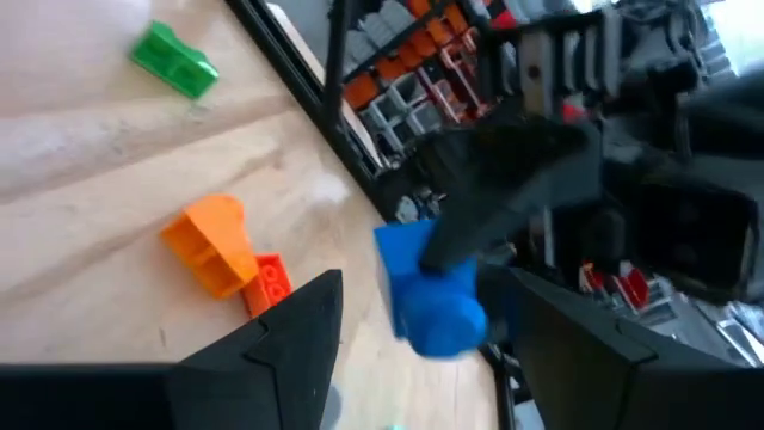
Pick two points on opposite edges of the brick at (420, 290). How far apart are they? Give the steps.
Real size ≈ 3.0 cm
Edge pixels: (389, 297), (475, 279)
Size in the image = √((475 − 389)² + (297 − 279)²) = 88 px
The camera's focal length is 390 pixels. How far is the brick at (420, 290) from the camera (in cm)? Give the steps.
Depth = focal length × real size / size in the image = 390 × 3.0 / 88 = 13.3 cm
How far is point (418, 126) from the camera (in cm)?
217.5
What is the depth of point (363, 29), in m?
2.528
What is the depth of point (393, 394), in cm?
39.0
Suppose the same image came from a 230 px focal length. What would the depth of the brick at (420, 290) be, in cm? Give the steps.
Depth = focal length × real size / size in the image = 230 × 3.0 / 88 = 7.8 cm
